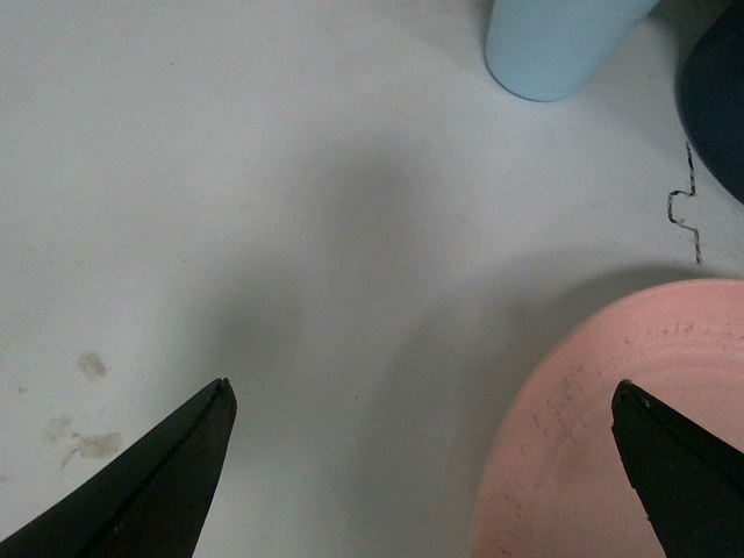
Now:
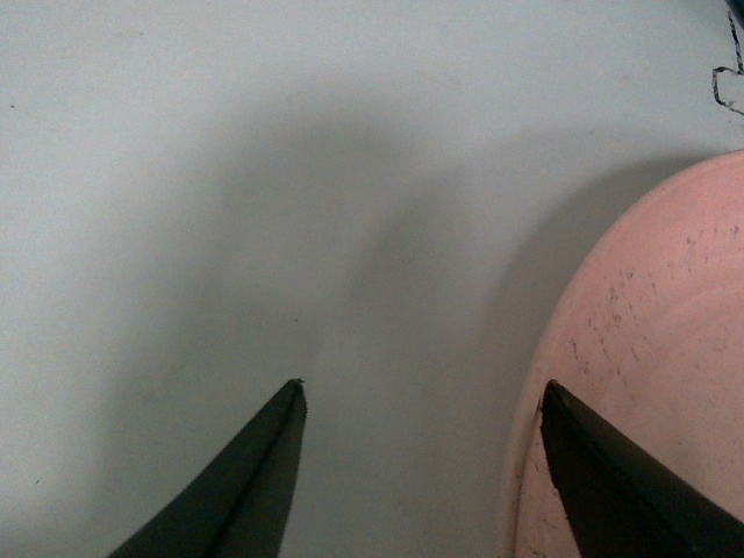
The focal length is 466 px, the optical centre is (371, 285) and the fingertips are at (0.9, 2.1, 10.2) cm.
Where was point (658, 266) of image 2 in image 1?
[603, 360]
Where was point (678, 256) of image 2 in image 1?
[619, 352]
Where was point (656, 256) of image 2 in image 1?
[601, 353]
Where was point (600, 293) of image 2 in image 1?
[555, 383]
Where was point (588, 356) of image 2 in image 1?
[547, 425]
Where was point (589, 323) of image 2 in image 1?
[548, 403]
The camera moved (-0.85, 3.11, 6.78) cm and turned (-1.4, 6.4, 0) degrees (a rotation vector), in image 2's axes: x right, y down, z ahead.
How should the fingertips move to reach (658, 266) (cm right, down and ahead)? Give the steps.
Match in image 1: (603, 360)
Lens distortion: small
With the camera's turn undone = (603, 360) rotated by (1.4, -6.4, 0) degrees = (541, 345)
Disparity in x = 541 − 658 = -117 px
Pixels from centre = 541 − 371 = 170 px
Depth = (focal length × move right − pixels from centre × move ahead) / disparity = (466 × (-0.85) − 170 × 6.78) / (-117) = (-396.1 − 1152.6) / (-117) = -1548.7 / (-117) = 13.2 cm
Right of the camera = (x − centre x) × depth / focal length = (658 − 371) × 13.2 / 466 = 8.1 cm
Down from the camera = (y − centre y) × depth / focal length = (266 − 285) × 13.2 / 466 = -0.5 cm
From the fingertips = (right, down, depth) − fingertips = (8.1, -0.5, 13.2) − (0.9, 2.1, 10.2) = (7.2, -2.6, 3.0) cm
Between the fingers? no
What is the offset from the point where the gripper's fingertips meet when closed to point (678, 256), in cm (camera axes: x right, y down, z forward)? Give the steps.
Match in image 1: (619, 352)
Lens distortion: small
With the camera's turn undone = (619, 352) rotated by (1.4, -6.4, 0) degrees = (555, 337)
Disparity in x = 555 − 678 = -123 px
Pixels from centre = 555 − 371 = 184 px
Depth = (focal length × move right − pixels from centre × move ahead) / disparity = (466 × (-0.85) − 184 × 6.78) / (-123) = (-396.1 − 1247.52) / (-123) = -1643.62 / (-123) = 13.4 cm
Right of the camera = (x − centre x) × depth / focal length = (678 − 371) × 13.4 / 466 = 8.8 cm
Down from the camera = (y − centre y) × depth / focal length = (256 − 285) × 13.4 / 466 = -0.8 cm
From the fingertips = (right, down, depth) − fingertips = (8.8, -0.8, 13.4) − (0.9, 2.1, 10.2) = (7.9, -2.9, 3.2) cm
Between the fingers? no
